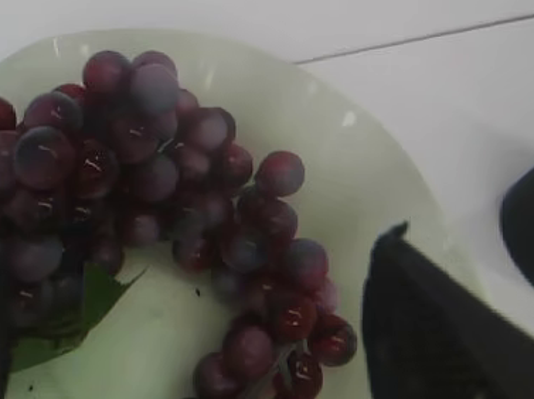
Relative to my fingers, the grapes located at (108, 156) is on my left.
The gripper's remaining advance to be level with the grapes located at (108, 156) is 98 mm.
